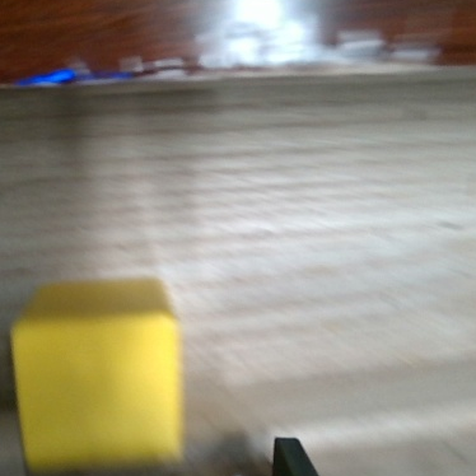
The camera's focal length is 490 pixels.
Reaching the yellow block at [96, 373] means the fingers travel 0.4 in to the left, 1.2 in up and 0.5 in back.
